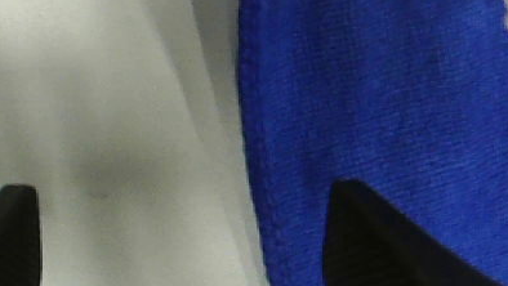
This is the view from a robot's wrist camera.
1. Would a leftward move of the gripper carry it away from the towel near (390,115)?
A. Yes
B. No
A
2. With a forward move of 7 centimetres, do the fingertips end up beyond where they'd be level with the towel near (390,115)?
A. Yes
B. No
A
